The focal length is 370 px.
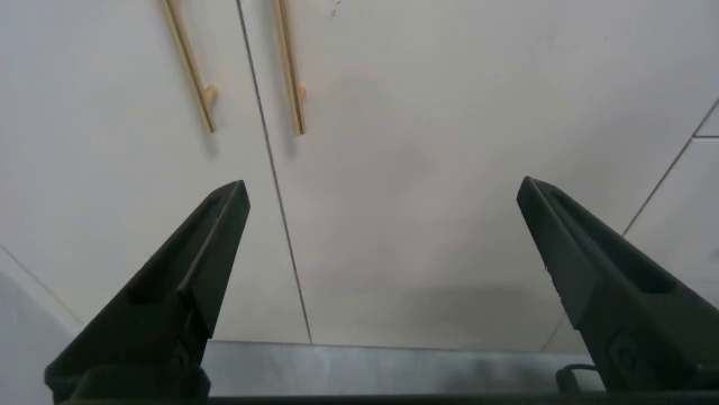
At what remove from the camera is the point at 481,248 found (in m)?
0.444

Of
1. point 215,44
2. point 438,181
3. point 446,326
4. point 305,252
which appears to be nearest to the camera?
point 215,44

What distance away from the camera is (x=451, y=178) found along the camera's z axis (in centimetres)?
37.0

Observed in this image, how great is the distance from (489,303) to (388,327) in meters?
0.171

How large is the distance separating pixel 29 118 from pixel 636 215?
0.635m

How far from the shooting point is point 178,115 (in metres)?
0.333

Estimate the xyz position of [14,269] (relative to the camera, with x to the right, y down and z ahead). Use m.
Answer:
(-0.519, 0.094, 0.541)

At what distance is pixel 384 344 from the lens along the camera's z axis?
0.650 meters

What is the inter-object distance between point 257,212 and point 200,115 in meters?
0.131

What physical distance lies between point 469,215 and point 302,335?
39.0cm

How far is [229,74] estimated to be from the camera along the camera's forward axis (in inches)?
11.91

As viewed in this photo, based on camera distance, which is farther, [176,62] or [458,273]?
[458,273]

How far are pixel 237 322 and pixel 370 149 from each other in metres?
0.425

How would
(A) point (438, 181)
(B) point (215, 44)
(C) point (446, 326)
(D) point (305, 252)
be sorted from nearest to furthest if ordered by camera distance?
(B) point (215, 44) < (A) point (438, 181) < (D) point (305, 252) < (C) point (446, 326)

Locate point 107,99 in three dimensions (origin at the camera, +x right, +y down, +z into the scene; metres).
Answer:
(-0.227, -0.098, 0.326)

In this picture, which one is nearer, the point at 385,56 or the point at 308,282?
the point at 385,56

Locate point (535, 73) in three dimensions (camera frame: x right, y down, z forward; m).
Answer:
(0.143, -0.108, 0.290)

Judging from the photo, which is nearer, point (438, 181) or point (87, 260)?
point (438, 181)

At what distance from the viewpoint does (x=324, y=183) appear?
38.3 centimetres

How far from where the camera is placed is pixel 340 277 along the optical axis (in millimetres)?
505

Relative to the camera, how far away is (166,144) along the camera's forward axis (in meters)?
0.357

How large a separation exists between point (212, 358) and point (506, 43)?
0.796 m

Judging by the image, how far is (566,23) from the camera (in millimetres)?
262
